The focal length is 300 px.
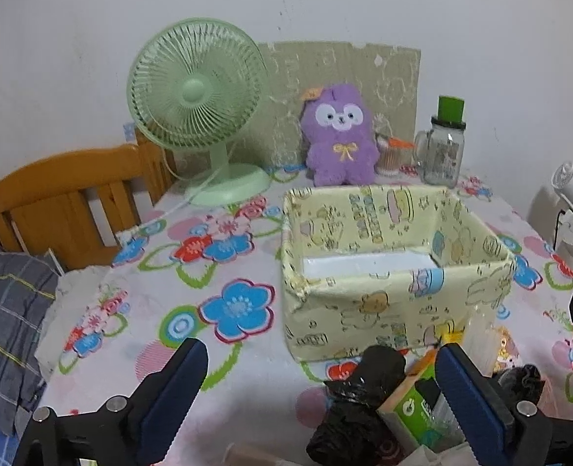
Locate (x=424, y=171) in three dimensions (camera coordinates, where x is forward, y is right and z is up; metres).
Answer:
(0.569, 0.281, 0.132)

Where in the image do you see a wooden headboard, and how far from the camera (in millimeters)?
[66,195], 679 millimeters

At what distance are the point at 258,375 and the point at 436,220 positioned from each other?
271 millimetres

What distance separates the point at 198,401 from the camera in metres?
0.224

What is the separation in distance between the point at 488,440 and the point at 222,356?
0.817 feet

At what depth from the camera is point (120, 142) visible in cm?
64.2

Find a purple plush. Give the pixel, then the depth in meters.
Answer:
[340, 143], 0.531 meters

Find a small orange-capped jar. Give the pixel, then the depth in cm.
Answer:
(389, 156), 58.3 cm

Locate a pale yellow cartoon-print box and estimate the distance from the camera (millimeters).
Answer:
(364, 318), 219 millimeters

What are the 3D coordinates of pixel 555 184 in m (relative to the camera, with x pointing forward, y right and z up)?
(0.543, 0.689, 0.149)

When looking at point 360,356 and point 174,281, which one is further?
point 174,281

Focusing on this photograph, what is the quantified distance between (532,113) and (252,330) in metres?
0.846

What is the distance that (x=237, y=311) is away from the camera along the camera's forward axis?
1.026 ft

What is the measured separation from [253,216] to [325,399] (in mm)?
328

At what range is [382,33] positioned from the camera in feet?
1.693

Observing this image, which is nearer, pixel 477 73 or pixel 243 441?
pixel 243 441

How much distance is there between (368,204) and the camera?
33.3 centimetres

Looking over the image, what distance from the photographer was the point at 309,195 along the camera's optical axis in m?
0.326

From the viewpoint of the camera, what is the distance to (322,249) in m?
0.358

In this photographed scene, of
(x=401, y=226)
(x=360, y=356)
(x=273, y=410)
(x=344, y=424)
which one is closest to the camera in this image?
(x=344, y=424)

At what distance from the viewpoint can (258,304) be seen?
32.1 centimetres

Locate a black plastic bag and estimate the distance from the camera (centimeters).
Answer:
[355,421], 16.9 centimeters

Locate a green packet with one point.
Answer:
(406, 408)
